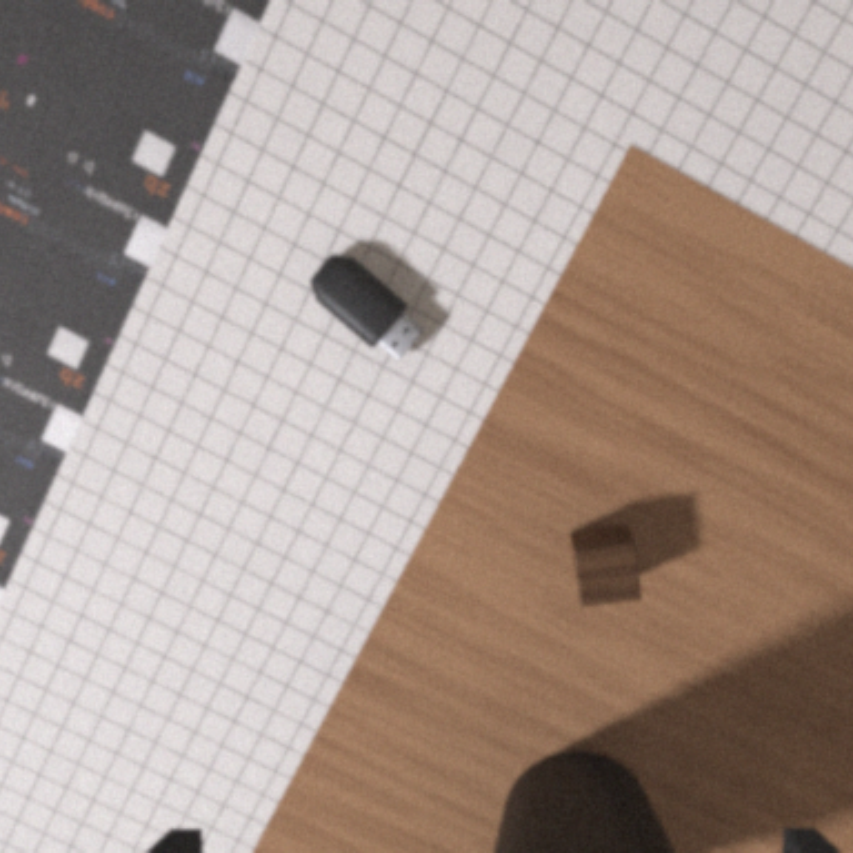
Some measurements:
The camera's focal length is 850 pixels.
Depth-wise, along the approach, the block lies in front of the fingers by 0.16 m.
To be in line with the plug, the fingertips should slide 0.04 m left.
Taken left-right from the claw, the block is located 0.04 m right.
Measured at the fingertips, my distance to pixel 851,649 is 0.23 m.
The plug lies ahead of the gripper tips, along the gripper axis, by 0.17 m.
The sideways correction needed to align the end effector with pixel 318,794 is 0.07 m left.
